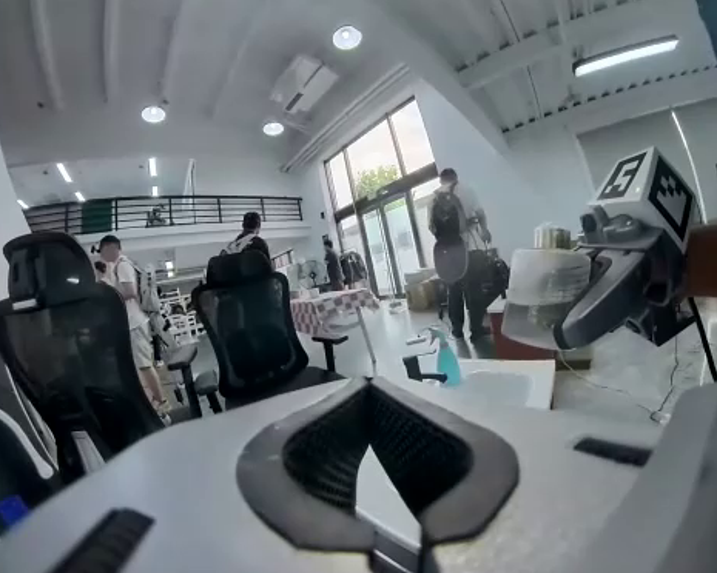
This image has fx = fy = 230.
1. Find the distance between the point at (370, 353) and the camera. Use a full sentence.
In this image, the depth of the point at (370, 353) is roughly 2.32 m.
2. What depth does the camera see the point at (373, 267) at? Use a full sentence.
In this image, the depth of the point at (373, 267) is roughly 6.09 m.
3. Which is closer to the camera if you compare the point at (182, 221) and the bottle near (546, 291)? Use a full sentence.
From the camera's viewpoint, the closer of the point at (182, 221) and the bottle near (546, 291) is the bottle near (546, 291).
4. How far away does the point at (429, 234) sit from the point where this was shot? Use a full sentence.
The point at (429, 234) lies at roughly 4.84 m from the camera.
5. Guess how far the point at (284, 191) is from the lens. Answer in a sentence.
The distance from the camera to the point at (284, 191) comes out to 6.73 m.
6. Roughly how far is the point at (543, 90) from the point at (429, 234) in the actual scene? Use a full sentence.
The segment joining the point at (543, 90) and the point at (429, 234) has a length of 3.38 m.
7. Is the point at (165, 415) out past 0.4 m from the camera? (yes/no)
Yes.
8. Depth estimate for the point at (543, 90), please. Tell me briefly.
The depth at the point at (543, 90) is 1.81 m.
